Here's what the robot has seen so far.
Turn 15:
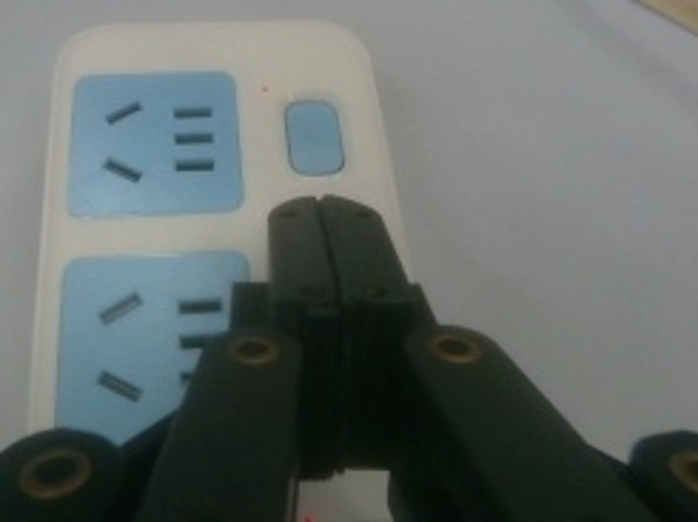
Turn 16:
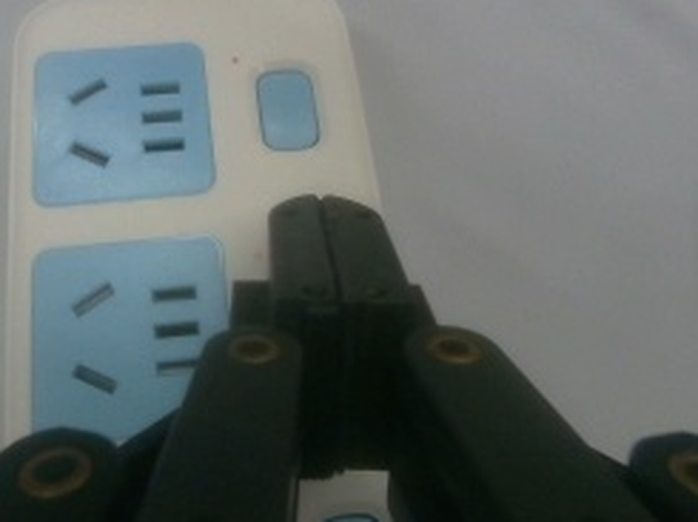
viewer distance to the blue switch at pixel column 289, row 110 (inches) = 4.9
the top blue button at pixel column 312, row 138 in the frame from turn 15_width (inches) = 0.5
